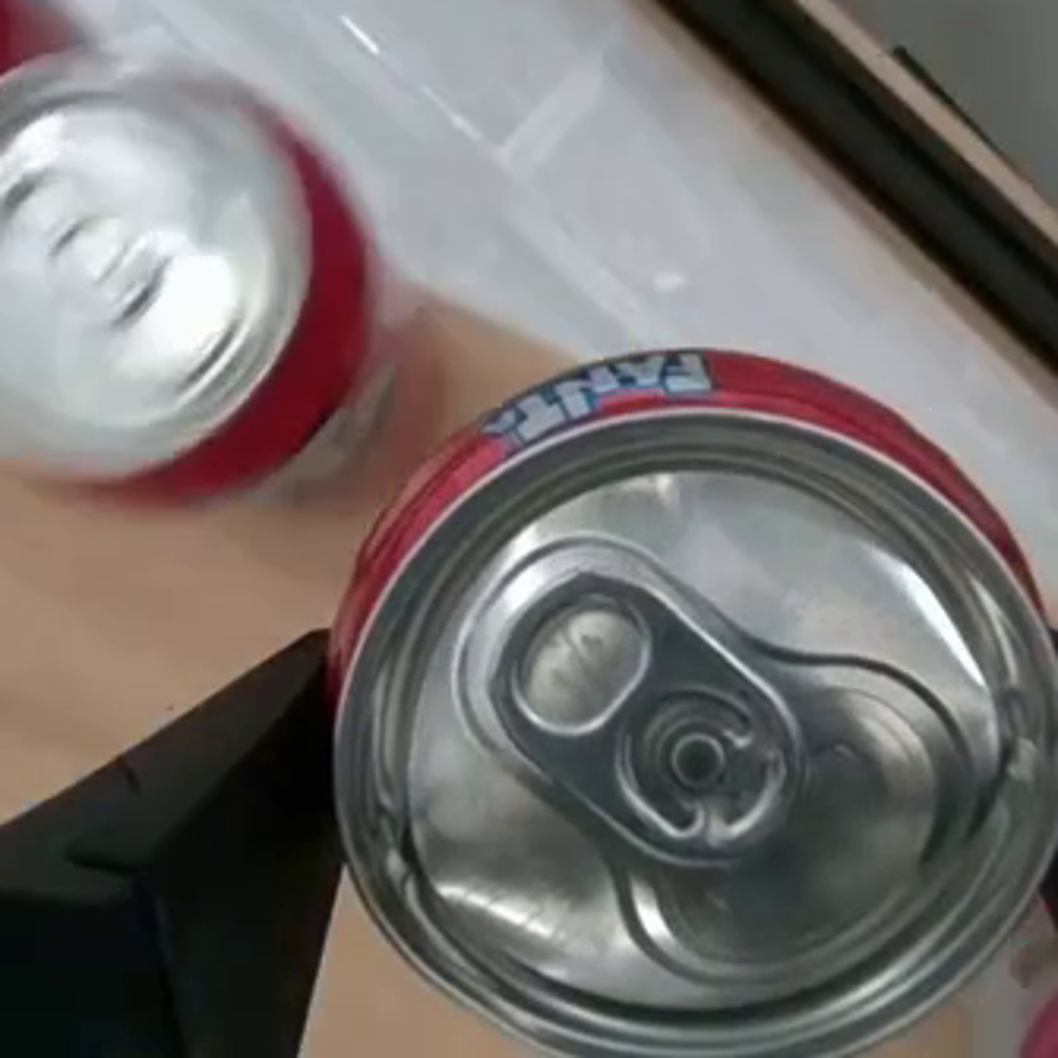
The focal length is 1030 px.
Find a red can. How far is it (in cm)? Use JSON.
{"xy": [131, 263], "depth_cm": 13.7}
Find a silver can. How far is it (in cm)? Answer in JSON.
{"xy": [709, 753], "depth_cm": 8.0}
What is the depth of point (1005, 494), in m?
0.31
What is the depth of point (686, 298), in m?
0.31
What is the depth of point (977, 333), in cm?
30.7
